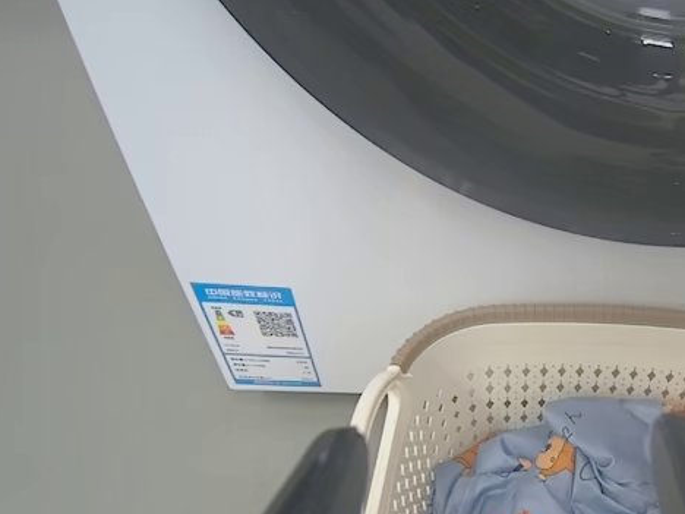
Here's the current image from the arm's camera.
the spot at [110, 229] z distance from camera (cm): 74.7
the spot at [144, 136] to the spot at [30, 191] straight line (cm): 43.6
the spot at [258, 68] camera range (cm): 37.1
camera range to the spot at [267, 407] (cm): 56.8
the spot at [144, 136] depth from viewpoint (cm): 42.1
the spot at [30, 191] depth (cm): 81.0
